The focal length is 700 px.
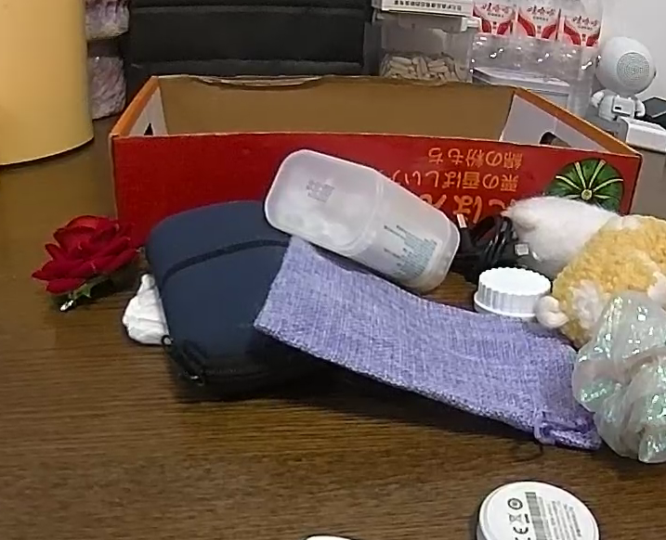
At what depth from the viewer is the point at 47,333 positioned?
320mm

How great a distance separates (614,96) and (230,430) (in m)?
0.791

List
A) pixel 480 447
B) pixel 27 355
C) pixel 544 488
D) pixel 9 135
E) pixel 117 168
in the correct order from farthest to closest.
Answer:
pixel 9 135 > pixel 117 168 > pixel 27 355 > pixel 480 447 > pixel 544 488

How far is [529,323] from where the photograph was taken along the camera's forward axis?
12.72 inches

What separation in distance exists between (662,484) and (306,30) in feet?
2.046

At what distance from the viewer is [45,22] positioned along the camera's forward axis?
0.558m

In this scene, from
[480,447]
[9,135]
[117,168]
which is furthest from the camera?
[9,135]

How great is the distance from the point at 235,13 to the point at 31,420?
1.884 feet

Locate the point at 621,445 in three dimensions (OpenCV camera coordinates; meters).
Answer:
(0.110, 0.063, 0.239)

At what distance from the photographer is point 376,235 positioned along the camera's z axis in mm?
309

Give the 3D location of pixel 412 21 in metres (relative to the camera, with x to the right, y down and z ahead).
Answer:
(0.084, -0.276, 0.722)

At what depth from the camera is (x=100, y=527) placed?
0.208 m

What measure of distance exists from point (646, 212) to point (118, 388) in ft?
1.504

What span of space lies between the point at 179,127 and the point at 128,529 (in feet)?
1.468

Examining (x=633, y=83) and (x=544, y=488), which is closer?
(x=544, y=488)

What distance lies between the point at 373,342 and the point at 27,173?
1.406ft

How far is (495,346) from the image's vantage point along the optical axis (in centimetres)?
30.5

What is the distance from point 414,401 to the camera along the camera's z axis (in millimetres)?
280

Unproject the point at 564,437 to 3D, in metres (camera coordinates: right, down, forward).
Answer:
(0.090, 0.062, 0.250)

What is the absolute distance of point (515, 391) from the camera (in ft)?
0.873

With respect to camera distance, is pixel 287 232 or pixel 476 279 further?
pixel 476 279

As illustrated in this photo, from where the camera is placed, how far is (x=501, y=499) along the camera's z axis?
0.214m

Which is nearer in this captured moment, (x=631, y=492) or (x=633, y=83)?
(x=631, y=492)
